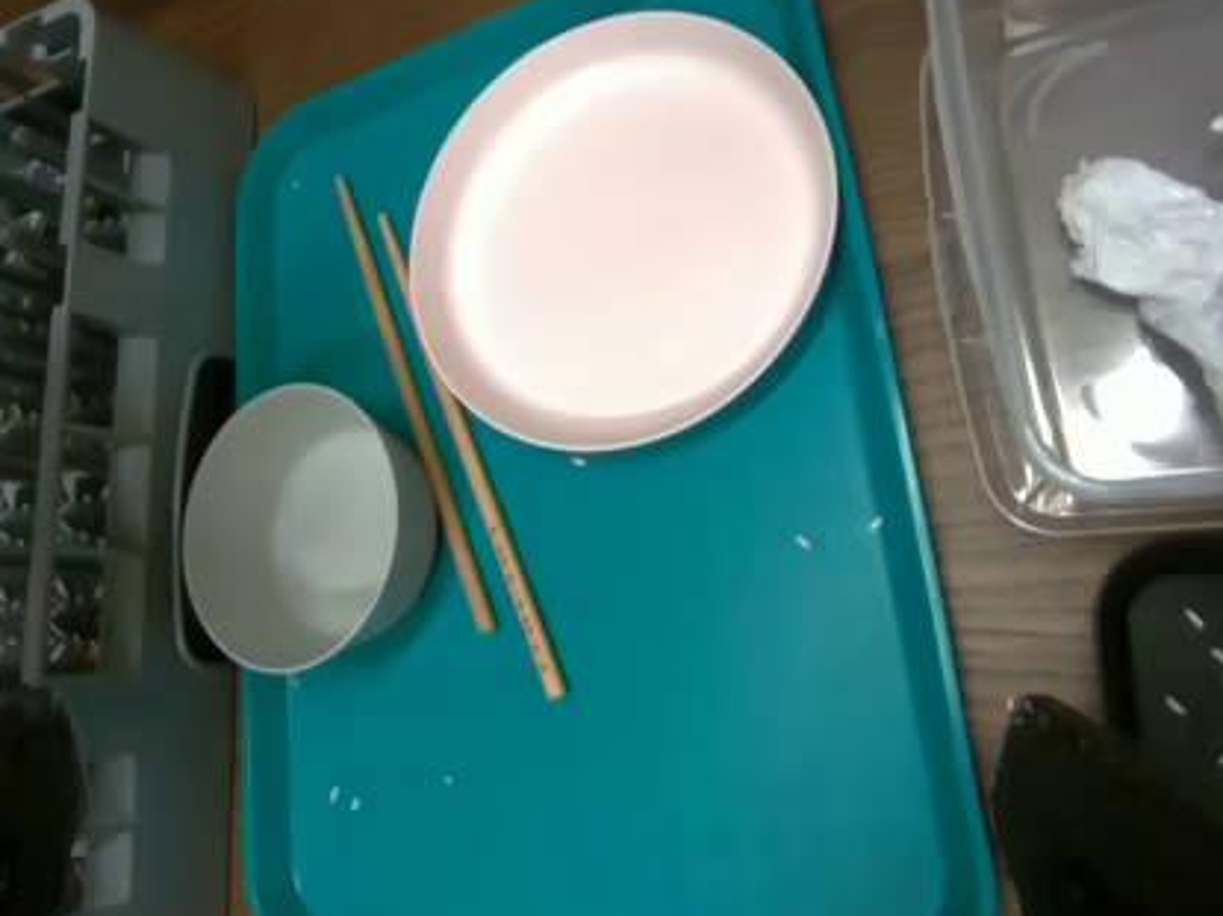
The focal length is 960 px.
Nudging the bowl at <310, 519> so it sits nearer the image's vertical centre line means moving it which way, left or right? right
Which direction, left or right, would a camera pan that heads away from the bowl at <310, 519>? right
